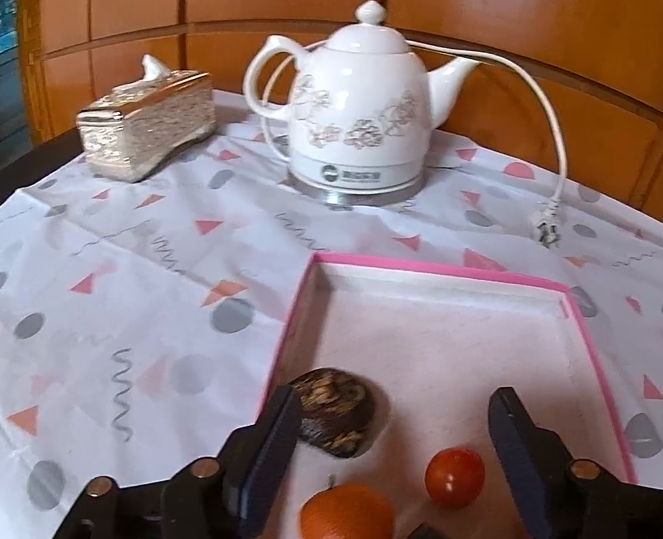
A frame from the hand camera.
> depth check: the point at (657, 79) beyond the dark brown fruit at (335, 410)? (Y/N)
Y.
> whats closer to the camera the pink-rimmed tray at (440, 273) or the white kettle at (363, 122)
The pink-rimmed tray.
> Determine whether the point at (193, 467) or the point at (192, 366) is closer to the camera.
The point at (193, 467).
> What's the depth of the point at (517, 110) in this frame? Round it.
About 40 cm.
